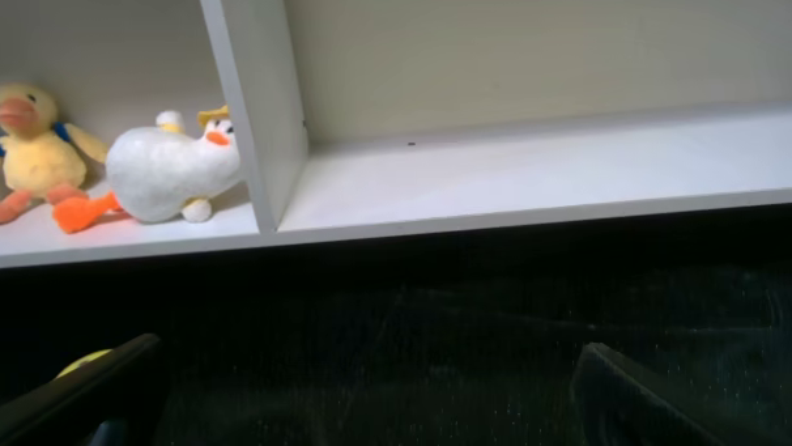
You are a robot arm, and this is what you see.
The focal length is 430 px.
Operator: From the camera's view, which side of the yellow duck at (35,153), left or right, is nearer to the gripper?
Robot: right
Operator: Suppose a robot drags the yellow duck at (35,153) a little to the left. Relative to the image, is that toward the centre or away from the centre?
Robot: away from the centre
